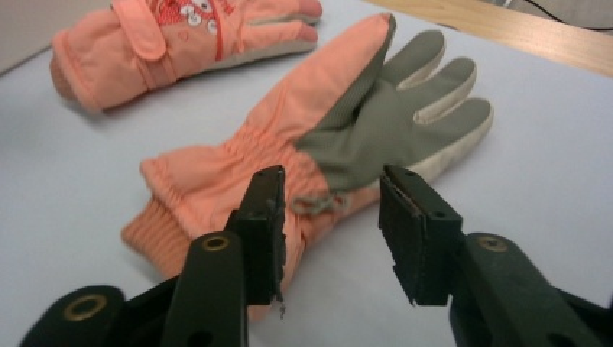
Is the spot at pixel (136, 282) further away from the camera than the spot at pixel (568, 151)? Answer yes or no. -> No
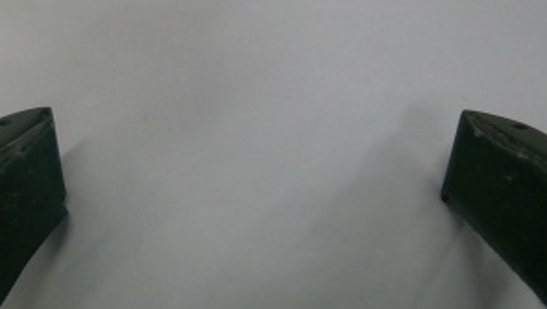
Is the spot at pixel (298, 17) further away from the camera than the spot at pixel (198, 221)? Answer yes or no. -> Yes
